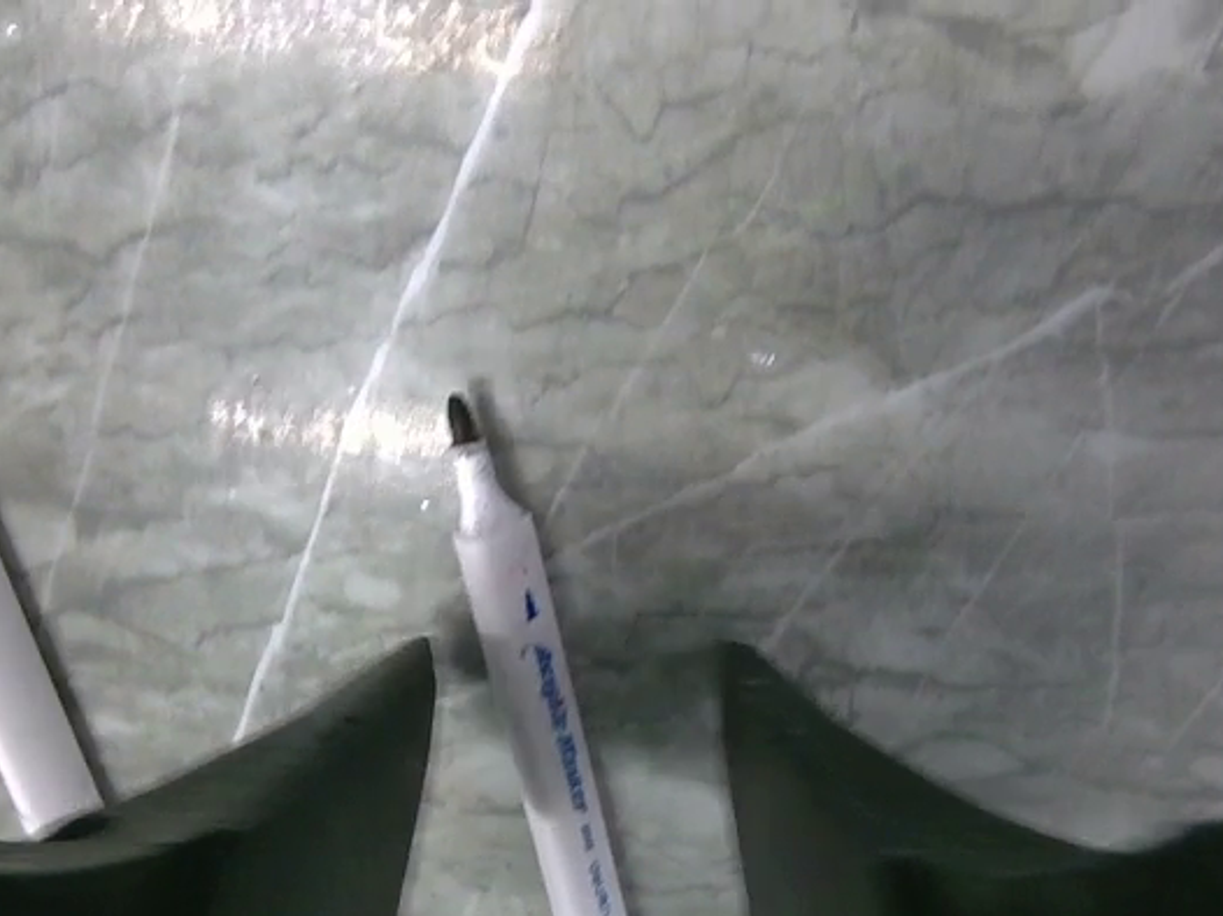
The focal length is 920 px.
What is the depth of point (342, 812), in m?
0.103
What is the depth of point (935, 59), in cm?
11.3
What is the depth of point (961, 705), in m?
0.148
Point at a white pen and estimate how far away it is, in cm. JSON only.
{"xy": [498, 547], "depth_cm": 14.4}
